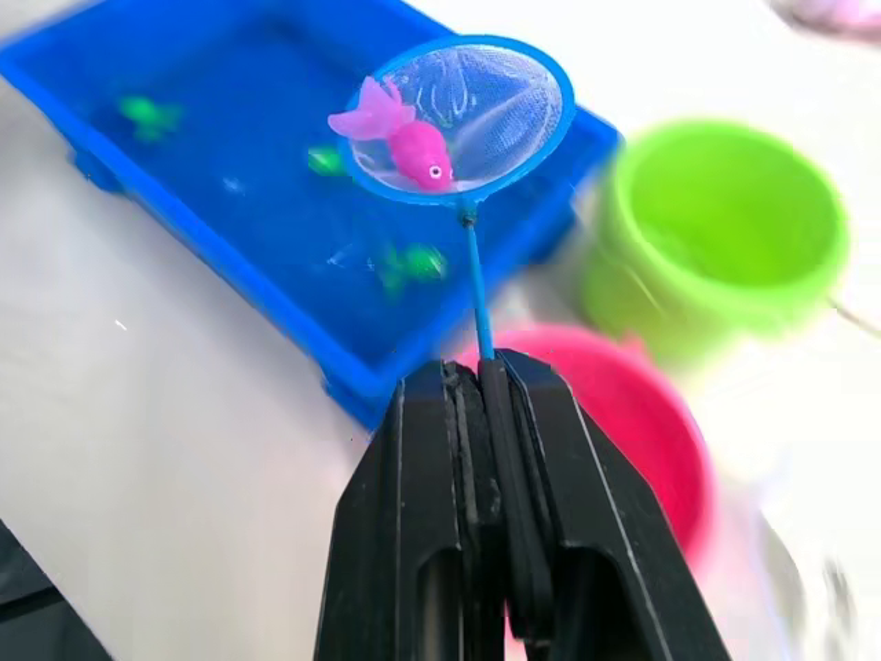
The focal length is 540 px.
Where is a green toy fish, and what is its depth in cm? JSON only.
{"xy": [154, 120], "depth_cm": 33.4}
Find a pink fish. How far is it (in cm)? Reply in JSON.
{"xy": [380, 117], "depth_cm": 18.5}
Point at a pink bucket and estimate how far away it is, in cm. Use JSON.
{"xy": [620, 389], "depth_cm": 23.1}
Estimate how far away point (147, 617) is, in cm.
23.6
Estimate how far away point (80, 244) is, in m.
0.318
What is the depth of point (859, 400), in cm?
30.9
